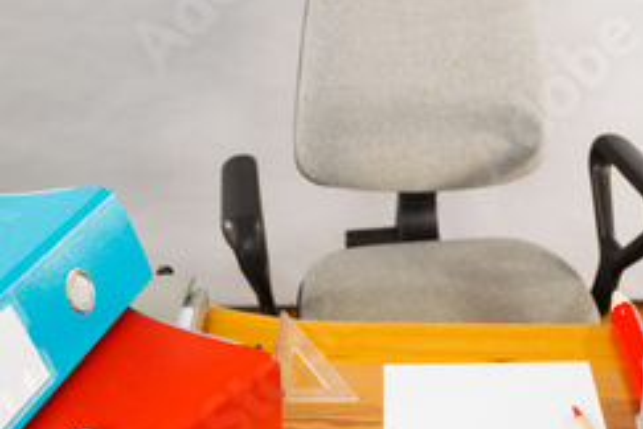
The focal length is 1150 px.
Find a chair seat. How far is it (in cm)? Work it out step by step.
Pixel: (445, 284)
Endpoints: (302, 284), (586, 287)
Size in the image = √((586 - 302)² + (287 - 284)²) = 284 px
Physical size ≈ 43.6 cm
Distance from the camera = focal length · physical size / size in the image = 1150 · 43.6 / 284 = 176.5 cm
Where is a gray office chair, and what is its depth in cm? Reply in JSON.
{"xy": [429, 120], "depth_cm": 184.6}
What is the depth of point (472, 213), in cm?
252.3
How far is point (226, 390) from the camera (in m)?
0.94
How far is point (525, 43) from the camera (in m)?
1.80
